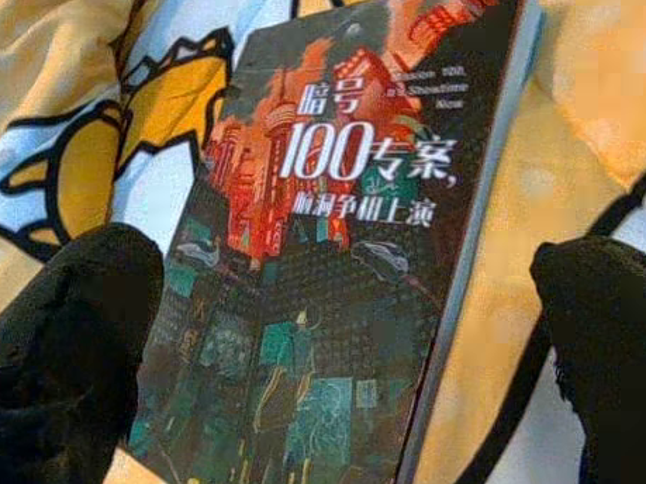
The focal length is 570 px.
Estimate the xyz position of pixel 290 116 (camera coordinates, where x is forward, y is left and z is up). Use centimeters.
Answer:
(23.2, 1.3, 5.2)

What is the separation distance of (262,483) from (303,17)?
18.8 centimetres

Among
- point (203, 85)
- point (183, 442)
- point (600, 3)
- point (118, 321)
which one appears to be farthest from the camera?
point (203, 85)

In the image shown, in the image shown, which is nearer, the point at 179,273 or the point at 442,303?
the point at 442,303

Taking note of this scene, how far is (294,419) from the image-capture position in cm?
18.2

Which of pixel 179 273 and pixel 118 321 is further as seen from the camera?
pixel 179 273

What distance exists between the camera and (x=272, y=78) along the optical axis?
0.249 metres

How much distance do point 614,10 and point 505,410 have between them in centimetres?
12.3

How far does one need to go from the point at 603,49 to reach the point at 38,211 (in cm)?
24.9

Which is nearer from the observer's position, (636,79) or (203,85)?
(636,79)

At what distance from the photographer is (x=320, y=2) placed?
25.6cm

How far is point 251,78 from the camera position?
10.21 inches

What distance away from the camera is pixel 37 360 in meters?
0.066

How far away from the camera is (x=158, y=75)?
31.0cm

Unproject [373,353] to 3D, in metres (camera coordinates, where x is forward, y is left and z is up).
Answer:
(0.172, -0.015, -0.033)

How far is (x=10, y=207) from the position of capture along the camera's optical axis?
27.3 cm

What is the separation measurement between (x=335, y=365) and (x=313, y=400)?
0.51 inches

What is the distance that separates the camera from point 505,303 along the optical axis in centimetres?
16.1

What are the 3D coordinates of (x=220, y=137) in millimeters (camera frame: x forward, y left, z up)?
(259, 47, 48)

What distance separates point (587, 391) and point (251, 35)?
233 mm

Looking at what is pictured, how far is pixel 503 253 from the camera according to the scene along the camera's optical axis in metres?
0.166

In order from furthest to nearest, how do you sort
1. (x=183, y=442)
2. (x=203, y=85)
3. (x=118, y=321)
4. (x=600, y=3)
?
(x=203, y=85)
(x=183, y=442)
(x=600, y=3)
(x=118, y=321)
